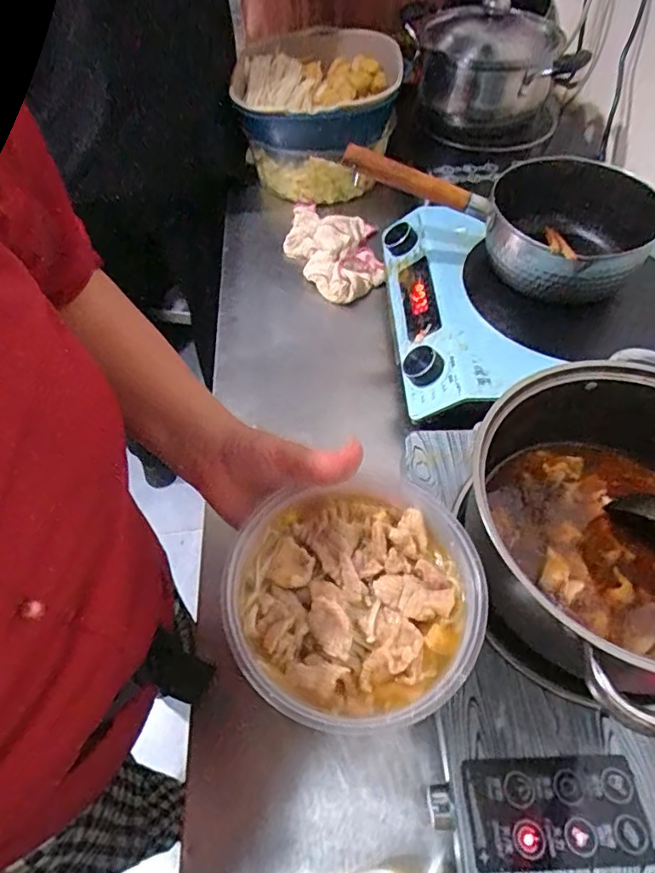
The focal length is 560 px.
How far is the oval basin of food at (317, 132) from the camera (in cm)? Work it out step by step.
Endpoints: (316, 27), (316, 205)
Actual size ≈ 27.8 cm
Apparent size = 205 - 27 = 178 px
Depth = focal length * actual size / apparent size = 560 * 27.8 / 178 = 87.5 cm
